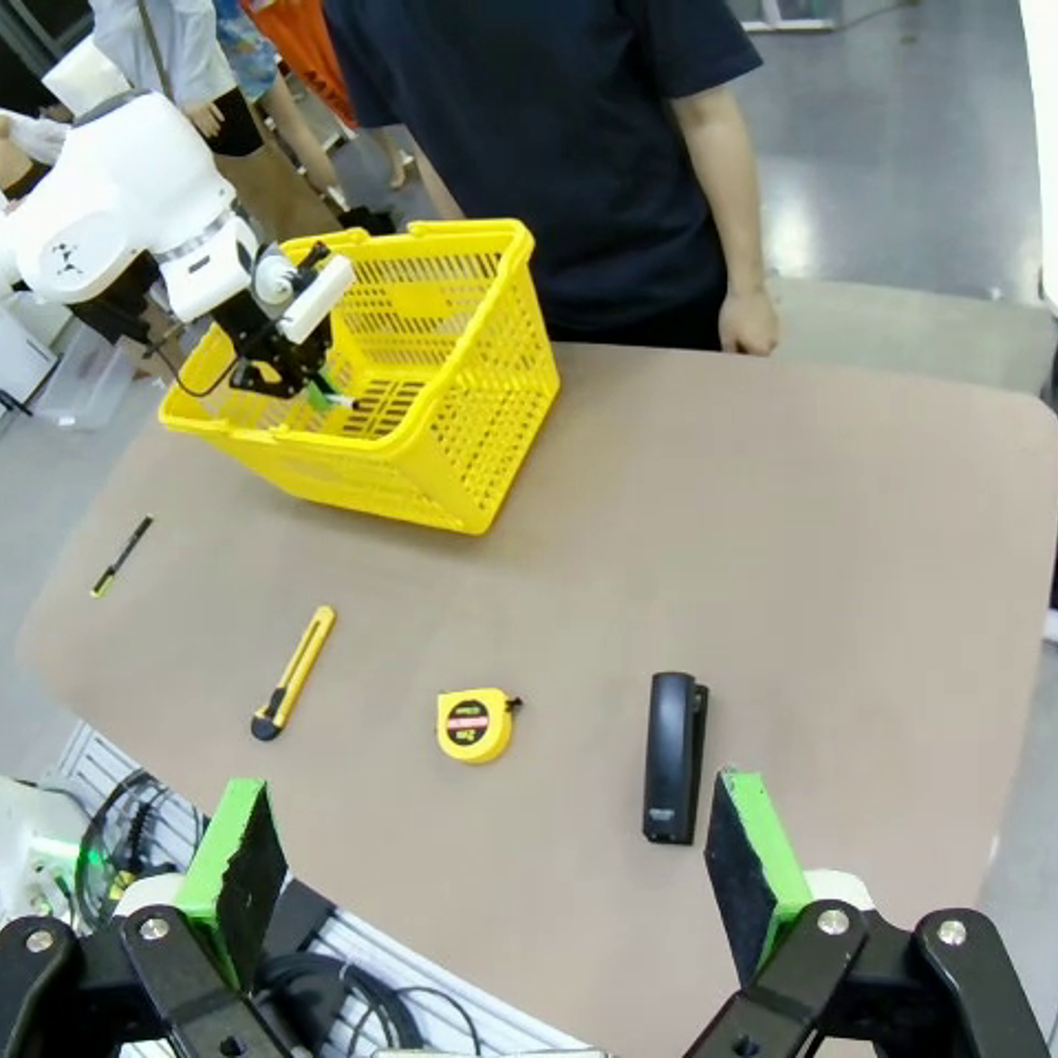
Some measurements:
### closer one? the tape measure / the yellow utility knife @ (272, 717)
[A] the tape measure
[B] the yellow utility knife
A

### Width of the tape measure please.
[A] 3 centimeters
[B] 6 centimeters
B

